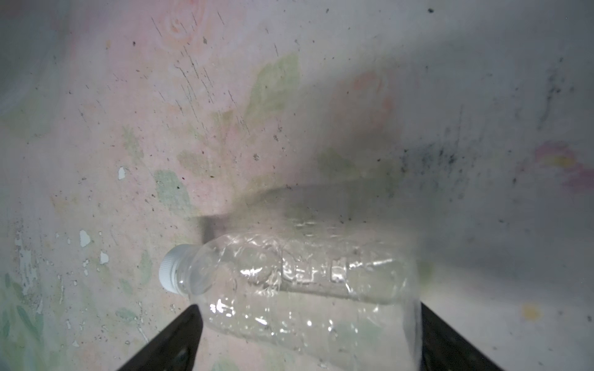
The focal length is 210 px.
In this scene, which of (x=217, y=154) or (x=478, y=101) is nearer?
(x=478, y=101)

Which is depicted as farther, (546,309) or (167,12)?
(167,12)

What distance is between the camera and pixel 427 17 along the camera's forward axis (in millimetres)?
107

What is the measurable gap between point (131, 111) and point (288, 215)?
168 millimetres

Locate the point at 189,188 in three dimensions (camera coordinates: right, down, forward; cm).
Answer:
(-9.3, -0.4, 17.2)

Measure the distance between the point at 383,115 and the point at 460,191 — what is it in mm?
56

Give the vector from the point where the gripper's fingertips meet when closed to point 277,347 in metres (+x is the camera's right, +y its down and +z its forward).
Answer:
(-0.018, 0.059, 0.065)

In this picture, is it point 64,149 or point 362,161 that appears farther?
point 64,149

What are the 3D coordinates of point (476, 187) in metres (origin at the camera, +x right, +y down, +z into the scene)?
(0.090, -0.003, 0.108)

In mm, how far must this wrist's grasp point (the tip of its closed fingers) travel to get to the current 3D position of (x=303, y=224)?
57

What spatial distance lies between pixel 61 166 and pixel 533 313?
409 mm

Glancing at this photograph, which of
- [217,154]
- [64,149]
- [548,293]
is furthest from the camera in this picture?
[64,149]

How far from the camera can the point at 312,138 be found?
0.134 meters

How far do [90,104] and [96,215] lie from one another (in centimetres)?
10.4

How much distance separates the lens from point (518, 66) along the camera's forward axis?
9.8cm

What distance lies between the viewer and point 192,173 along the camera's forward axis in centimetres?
16.9

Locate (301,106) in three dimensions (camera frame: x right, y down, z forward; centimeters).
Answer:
(0.0, -5.2, 13.4)

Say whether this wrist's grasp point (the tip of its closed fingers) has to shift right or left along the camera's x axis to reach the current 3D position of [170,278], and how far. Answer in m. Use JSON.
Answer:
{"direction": "left", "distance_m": 0.094}

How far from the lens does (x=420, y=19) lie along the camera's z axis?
0.354 feet

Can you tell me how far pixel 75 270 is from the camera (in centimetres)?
24.4

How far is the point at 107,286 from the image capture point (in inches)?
8.89

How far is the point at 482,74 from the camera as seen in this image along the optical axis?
102 mm

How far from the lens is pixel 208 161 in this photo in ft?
0.534

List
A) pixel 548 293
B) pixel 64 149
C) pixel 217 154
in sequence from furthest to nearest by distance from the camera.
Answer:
1. pixel 64 149
2. pixel 217 154
3. pixel 548 293

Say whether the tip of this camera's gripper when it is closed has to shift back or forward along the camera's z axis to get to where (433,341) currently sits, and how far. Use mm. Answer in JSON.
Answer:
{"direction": "back", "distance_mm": 20}

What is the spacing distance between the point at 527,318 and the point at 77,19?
1.296 ft

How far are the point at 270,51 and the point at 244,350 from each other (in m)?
0.210
